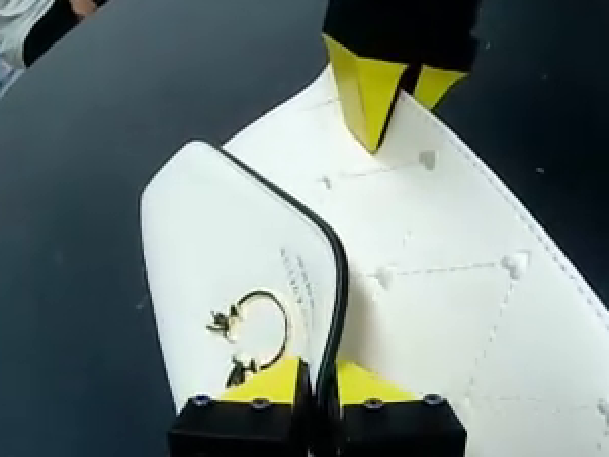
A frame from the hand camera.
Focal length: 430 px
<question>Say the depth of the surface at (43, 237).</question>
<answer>30.0 cm</answer>
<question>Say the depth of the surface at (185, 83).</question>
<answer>31.3 cm</answer>
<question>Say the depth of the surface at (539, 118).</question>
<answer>18.4 cm</answer>
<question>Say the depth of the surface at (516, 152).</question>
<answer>18.2 cm</answer>
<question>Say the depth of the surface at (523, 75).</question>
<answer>19.9 cm</answer>
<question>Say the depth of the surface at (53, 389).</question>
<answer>22.5 cm</answer>
